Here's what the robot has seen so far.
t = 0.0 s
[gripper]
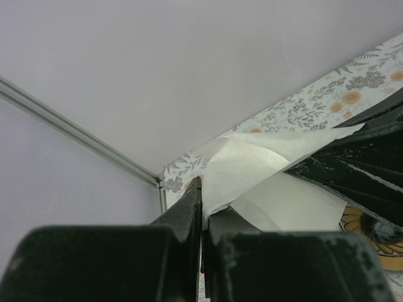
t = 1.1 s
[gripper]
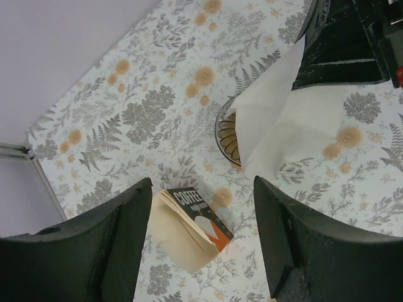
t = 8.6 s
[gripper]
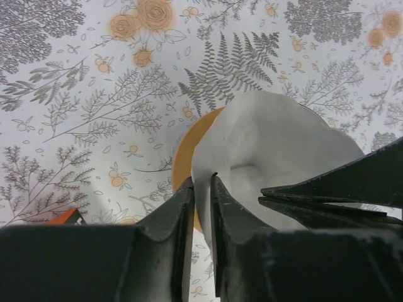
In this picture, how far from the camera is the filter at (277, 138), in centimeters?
~18.5 centimeters
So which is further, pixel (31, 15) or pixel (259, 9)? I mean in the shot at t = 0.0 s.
pixel (259, 9)
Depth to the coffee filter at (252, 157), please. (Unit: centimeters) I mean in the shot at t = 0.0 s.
~13.2 centimeters
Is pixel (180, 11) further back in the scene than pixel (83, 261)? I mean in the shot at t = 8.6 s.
yep
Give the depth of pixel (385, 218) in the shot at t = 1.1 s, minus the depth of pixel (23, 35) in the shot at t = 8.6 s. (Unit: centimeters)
16.0 centimeters
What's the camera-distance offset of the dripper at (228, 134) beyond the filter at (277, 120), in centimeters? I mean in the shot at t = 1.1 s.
~18.5 centimeters
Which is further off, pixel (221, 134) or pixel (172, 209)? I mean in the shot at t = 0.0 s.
pixel (221, 134)
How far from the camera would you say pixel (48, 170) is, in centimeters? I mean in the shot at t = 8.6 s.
~26.8 centimeters
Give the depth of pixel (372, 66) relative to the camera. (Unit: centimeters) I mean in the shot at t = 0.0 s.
~62.4 centimeters
